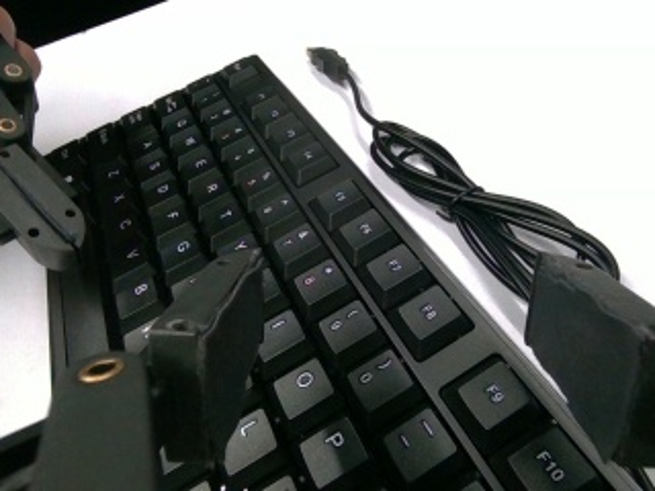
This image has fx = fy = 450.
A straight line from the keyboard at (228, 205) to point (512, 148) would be 12.3 cm long.
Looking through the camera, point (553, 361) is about 8.3 cm away.
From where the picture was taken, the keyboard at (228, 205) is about 17.6 cm away.
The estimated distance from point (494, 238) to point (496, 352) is 4.9 cm.
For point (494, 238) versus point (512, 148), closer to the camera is point (494, 238).
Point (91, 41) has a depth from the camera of 36.0 cm.
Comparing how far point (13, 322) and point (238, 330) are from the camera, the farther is point (13, 322).
